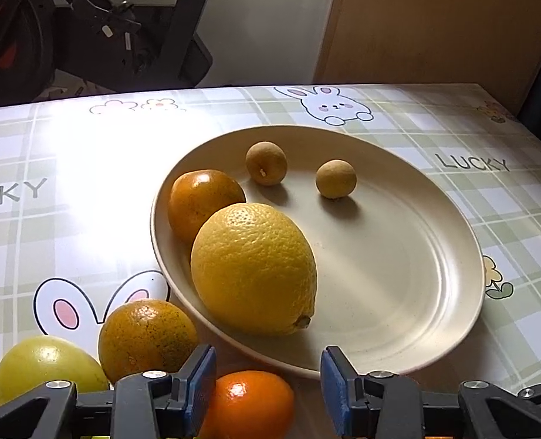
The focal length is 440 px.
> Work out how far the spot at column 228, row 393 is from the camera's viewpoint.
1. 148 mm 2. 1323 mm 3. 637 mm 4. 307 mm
1. 148 mm
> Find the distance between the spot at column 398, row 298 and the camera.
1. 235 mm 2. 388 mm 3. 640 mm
1. 235 mm
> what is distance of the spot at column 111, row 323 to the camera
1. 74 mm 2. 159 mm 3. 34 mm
2. 159 mm
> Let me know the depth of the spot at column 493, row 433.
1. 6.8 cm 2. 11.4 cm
1. 6.8 cm
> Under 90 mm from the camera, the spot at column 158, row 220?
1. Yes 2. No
2. No
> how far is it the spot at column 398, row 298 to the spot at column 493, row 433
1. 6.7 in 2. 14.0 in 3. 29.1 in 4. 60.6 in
1. 6.7 in
